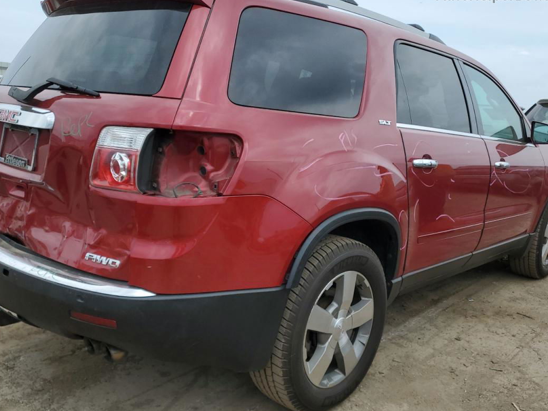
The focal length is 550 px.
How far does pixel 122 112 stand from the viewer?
75.7 inches

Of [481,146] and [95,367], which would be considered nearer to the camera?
[95,367]

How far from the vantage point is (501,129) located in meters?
3.92

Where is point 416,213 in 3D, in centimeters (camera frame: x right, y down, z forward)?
(75, 4, 288)

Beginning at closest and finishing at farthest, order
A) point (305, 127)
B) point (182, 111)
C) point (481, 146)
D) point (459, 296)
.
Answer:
point (182, 111), point (305, 127), point (481, 146), point (459, 296)

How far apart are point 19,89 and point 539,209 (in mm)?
3943

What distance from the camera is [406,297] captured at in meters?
4.15

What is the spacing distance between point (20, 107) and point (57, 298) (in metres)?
0.85

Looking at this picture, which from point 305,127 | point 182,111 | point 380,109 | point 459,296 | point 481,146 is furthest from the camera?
point 459,296

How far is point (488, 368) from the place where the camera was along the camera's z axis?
3.12 metres

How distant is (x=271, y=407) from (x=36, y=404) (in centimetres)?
108

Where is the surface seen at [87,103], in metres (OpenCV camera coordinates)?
(-0.69, -0.38, 2.02)

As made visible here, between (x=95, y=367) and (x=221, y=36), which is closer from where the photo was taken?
(x=221, y=36)

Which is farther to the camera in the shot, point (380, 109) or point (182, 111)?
point (380, 109)

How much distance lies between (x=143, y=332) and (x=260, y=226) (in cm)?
56

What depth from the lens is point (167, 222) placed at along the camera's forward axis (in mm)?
1857

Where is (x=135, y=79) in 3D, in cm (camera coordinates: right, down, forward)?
(-51, -47, 202)

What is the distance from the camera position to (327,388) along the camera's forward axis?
250 cm

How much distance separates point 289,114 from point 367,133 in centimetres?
51

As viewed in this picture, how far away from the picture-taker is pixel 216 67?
79.3 inches

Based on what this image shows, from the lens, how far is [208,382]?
2758 mm

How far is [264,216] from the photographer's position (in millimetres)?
2023

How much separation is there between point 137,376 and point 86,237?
3.55 feet
